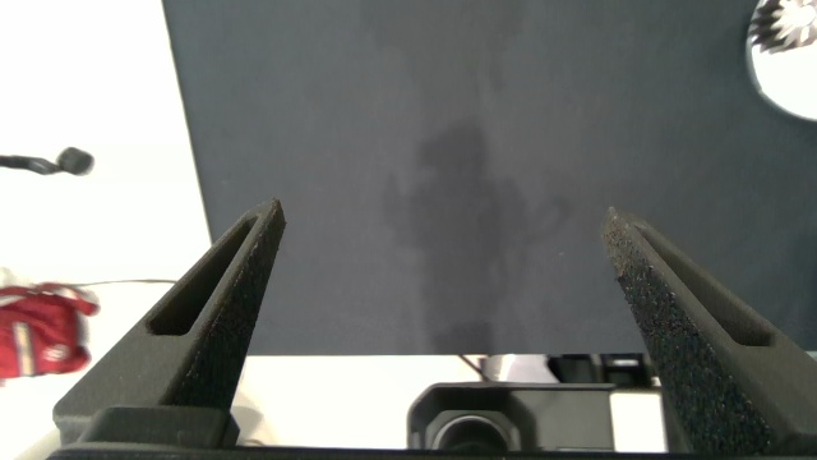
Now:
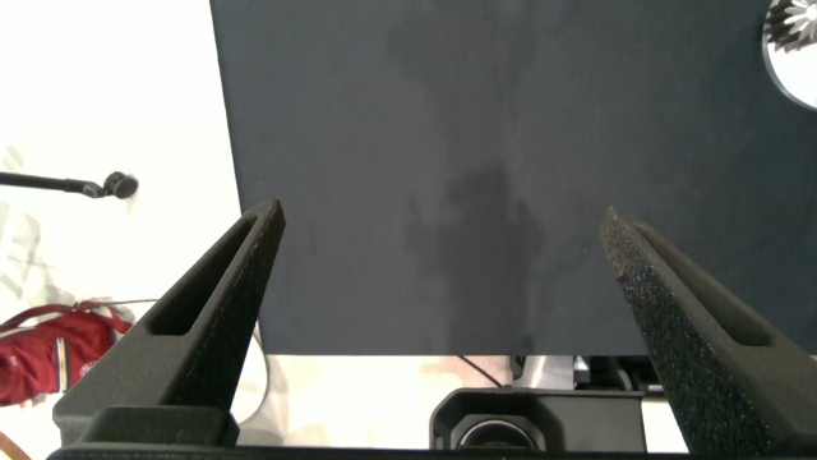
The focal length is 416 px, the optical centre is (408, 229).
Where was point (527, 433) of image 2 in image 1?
[502, 429]
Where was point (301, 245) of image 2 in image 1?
hidden
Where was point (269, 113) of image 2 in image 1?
[231, 105]
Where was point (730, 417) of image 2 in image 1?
on the gripper
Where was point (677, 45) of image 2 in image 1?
[661, 42]
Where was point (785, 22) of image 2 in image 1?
[773, 26]
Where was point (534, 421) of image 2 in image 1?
[508, 416]
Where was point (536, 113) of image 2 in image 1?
[516, 110]
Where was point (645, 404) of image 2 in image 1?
[614, 396]
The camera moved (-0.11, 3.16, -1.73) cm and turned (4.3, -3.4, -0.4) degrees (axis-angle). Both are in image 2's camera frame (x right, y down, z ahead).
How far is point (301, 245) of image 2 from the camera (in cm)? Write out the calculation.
Match in image 1: hidden, so can't triangulate
Depth by eye ≈ 45.1 cm
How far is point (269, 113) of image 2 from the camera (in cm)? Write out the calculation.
Match in image 1: (231, 105)
Lens distortion: small
Corrected for the turn = (231, 105) rotated by (-4.3, 3.4, 0.4) degrees = (263, 140)
Shift in y = 140 - 113 = 27 px
Pixels from centre = 140 - 229 = -89 px
Depth = (focal length * move down - pixels from centre * move ahead) / shift = (416 * 3.16 - (-89) * (-1.73)) / 27 = (1314.56 - 153.97) / 27 = 1160.59 / 27 = 43.0 cm
